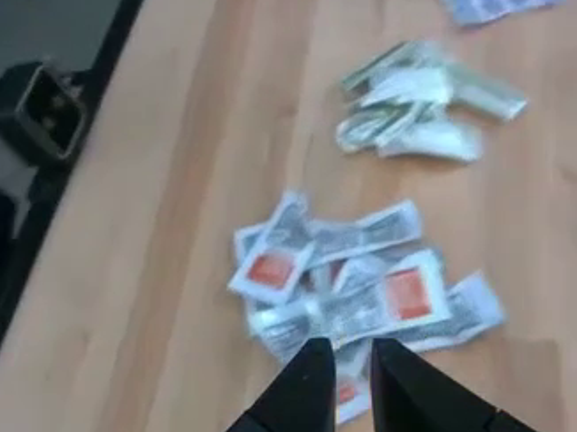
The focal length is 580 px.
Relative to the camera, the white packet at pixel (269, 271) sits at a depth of 28.0 centimetres.
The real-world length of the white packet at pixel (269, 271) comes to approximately 4.8 centimetres.
